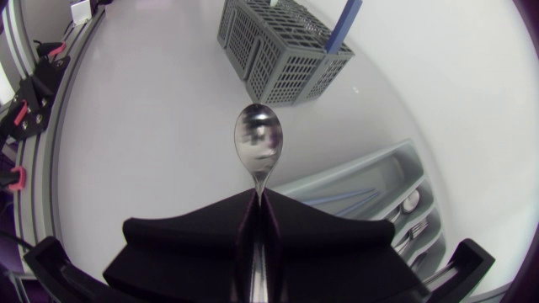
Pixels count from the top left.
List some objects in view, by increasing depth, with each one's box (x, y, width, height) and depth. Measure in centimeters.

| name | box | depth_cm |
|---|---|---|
| blue plastic utensil handle | [325, 0, 37, 54] | 16.7 |
| gray cutlery basket | [218, 0, 136, 105] | 21.2 |
| gray cutlery tray | [273, 140, 173, 136] | 32.8 |

